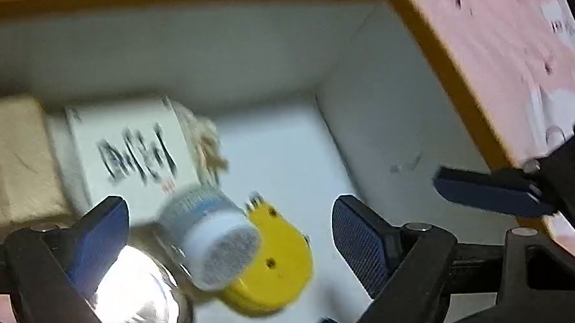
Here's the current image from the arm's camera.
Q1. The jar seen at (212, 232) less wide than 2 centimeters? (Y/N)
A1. N

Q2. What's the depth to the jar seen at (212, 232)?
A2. 20.3 centimeters

